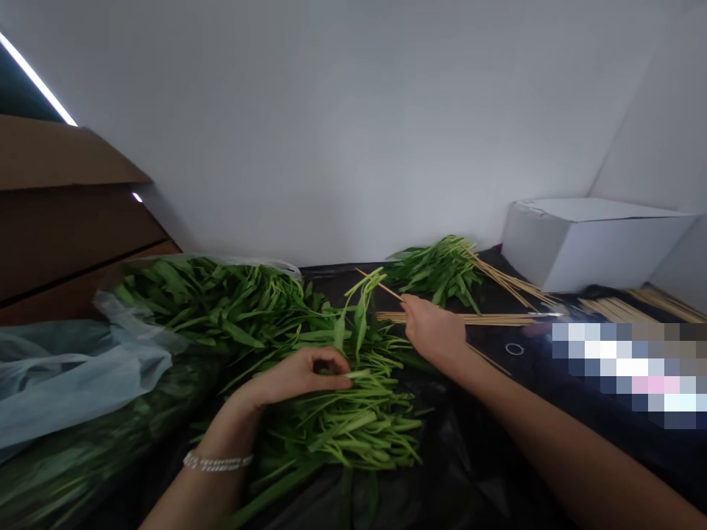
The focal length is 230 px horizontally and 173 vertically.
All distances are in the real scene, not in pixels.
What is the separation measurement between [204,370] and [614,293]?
0.760m

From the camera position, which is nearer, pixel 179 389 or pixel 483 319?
pixel 179 389

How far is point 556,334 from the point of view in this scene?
13.44 inches

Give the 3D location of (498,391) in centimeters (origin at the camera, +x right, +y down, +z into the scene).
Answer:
(15.4, 17.8, 22.6)

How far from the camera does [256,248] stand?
809mm

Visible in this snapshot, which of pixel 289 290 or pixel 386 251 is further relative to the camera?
pixel 386 251

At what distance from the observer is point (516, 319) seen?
404 millimetres

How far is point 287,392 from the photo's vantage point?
27.0cm

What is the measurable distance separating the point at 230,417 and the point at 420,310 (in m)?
0.255

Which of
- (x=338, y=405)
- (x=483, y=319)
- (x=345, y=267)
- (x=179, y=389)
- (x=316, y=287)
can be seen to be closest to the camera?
(x=338, y=405)

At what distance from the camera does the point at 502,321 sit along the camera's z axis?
1.320 feet

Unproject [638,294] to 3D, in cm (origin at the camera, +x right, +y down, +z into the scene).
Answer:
(56.6, 7.7, 39.6)

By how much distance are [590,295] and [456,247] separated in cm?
30.3

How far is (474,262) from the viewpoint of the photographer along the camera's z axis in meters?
0.554

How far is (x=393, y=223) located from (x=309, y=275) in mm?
344

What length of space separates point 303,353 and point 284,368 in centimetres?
3.4

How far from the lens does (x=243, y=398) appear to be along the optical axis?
26.0 cm

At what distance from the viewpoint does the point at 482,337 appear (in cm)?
37.3

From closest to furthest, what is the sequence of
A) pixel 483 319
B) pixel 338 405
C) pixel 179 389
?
1. pixel 338 405
2. pixel 179 389
3. pixel 483 319

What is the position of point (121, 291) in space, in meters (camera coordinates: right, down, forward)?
(-0.361, 0.057, 0.400)

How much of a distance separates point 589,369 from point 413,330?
28.9 centimetres

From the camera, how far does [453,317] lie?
285 mm
